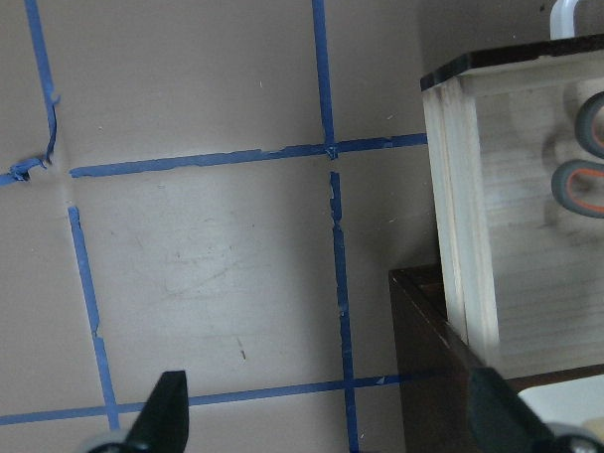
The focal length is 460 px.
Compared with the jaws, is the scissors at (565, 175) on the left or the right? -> The answer is right.
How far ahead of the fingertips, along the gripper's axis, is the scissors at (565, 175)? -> 0.159 meters from the fingertips.
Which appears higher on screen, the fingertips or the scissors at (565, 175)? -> The scissors at (565, 175) is higher in the picture.
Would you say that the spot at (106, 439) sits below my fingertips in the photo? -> Yes.
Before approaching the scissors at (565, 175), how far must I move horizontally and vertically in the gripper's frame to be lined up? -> It's 0.172 meters right and 0.068 meters up in the gripper's frame.
